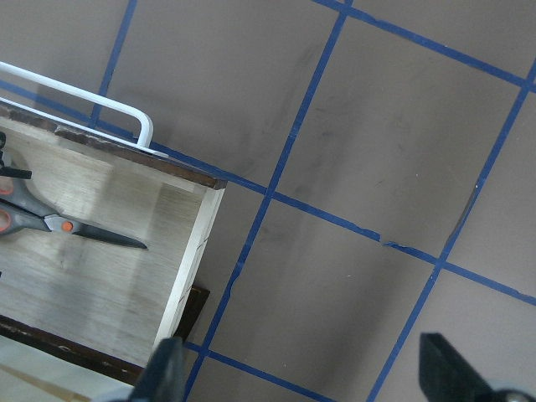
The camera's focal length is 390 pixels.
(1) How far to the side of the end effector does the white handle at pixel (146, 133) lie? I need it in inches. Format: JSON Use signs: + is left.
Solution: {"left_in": 4.9}
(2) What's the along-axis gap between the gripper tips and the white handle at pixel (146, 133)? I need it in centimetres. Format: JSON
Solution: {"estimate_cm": 20.2}
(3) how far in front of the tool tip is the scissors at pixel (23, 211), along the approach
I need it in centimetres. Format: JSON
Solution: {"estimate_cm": 23.2}
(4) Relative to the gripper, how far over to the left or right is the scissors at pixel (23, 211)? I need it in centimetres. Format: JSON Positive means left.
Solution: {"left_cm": 26.0}
